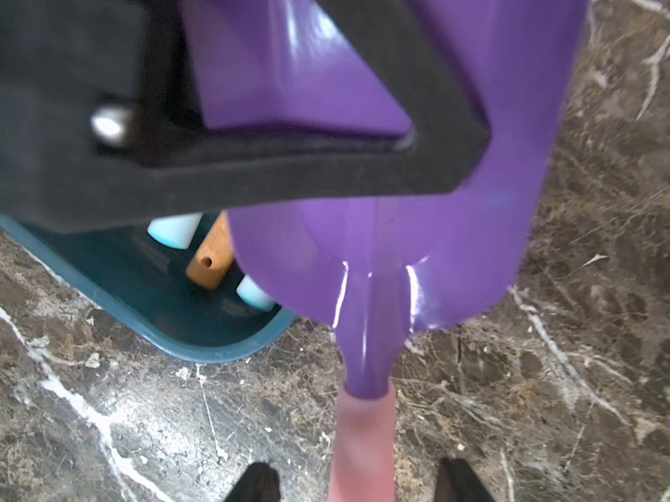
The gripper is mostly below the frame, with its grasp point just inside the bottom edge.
Q: Are the gripper and the purple shovel aligned to within 2.1 cm? True or false?
A: False.
Q: Is 35 cm more than the distance from the fingertips to the wooden handle? True or false?
A: True.
Q: How far forward until the jaws are level with the purple shovel? Answer in a sentence.
A: Depth-wise, along the approach, the purple shovel lies in front of the fingers by 2.6 cm.
